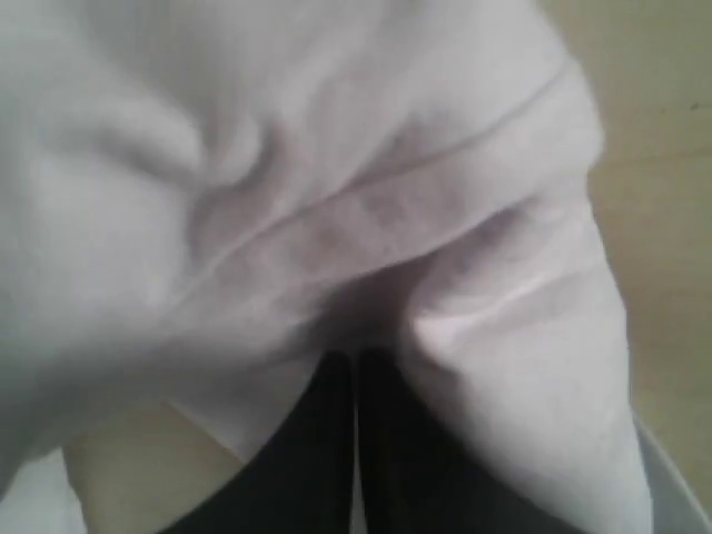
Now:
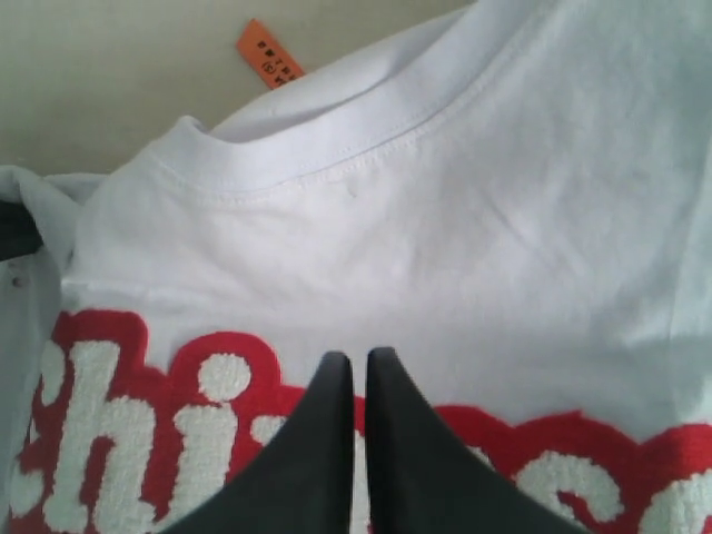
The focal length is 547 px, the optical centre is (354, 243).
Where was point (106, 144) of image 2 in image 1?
out of view
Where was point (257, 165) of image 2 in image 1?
out of view
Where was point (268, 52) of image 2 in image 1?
out of view
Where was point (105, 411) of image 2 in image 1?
out of view
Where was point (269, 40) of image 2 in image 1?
out of view
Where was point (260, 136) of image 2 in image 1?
out of view
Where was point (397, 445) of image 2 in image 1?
on the gripper
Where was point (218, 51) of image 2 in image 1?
out of view
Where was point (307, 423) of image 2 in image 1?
on the gripper
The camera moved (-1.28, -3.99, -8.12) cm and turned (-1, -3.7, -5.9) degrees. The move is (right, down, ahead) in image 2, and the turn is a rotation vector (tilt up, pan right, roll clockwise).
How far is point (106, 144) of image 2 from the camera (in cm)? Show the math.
In image 1: out of view, so can't triangulate
Depth by eye: about 25.7 cm
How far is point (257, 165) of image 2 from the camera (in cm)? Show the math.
In image 1: out of view, so can't triangulate
Depth by eye: about 16.2 cm
